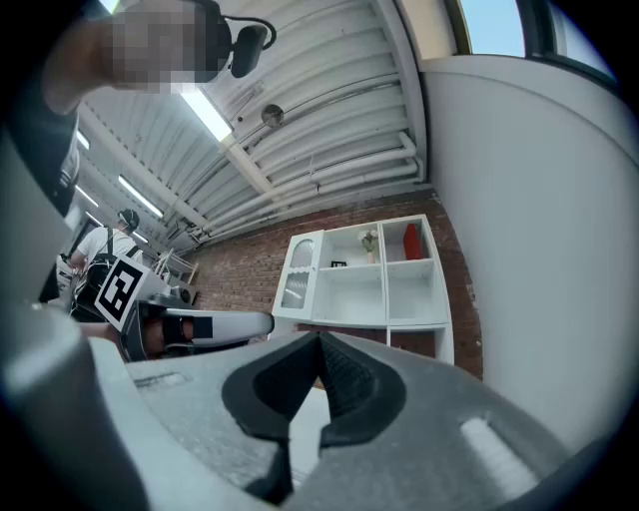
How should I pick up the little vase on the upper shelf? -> Gently, keeping it upright.
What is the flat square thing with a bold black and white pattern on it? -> It's a printed marker tag, the sort that cameras use for tracking.
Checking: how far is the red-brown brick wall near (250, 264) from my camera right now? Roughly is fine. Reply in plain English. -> The red-brown brick wall near (250, 264) appears at a camera distance of 196 centimetres.
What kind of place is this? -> It looks like an indoor workspace with exposed pipes and strip lights on the ceiling.
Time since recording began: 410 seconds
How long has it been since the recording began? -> It has been 410 seconds since the recording began.
